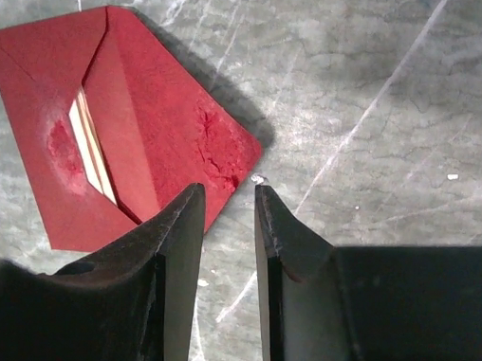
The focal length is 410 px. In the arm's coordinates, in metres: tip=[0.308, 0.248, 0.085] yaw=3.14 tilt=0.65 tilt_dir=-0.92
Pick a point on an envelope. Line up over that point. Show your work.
Envelope: pixel (88, 55)
Where the gripper would land: (295, 130)
Gap right in the image: about -0.126 m
Gap up in the image: about 0.031 m
Image right, in the arm's axes = (cos(yaw), sin(yaw)) = (cos(3.14), sin(3.14)) = (-1.000, 0.002)
Image up, in the arm's axes = (-sin(yaw), cos(yaw)) = (-0.002, -1.000)
Move = gap right * image right + gap up * image up = -0.126 * (-1.000, 0.002) + 0.031 * (-0.002, -1.000) = (0.126, -0.031) m
Goal = tip + move = (0.308, 0.248) + (0.126, -0.031) = (0.434, 0.217) m
Distance to move = sqrt(0.126^2 + (-0.031)^2) = 0.130 m
Lined up to begin with (within 0.02 m)? 0.130 >= 0.02, so no
